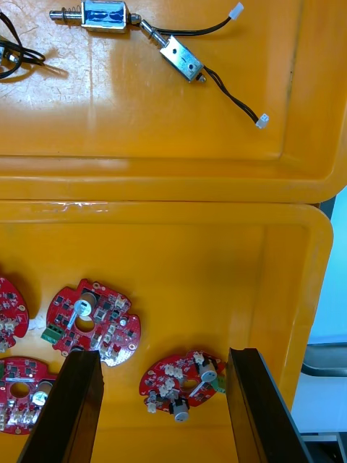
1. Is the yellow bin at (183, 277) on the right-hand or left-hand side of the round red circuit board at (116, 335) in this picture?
right
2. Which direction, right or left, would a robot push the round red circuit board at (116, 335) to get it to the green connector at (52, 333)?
left
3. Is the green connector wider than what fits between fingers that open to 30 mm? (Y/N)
N.
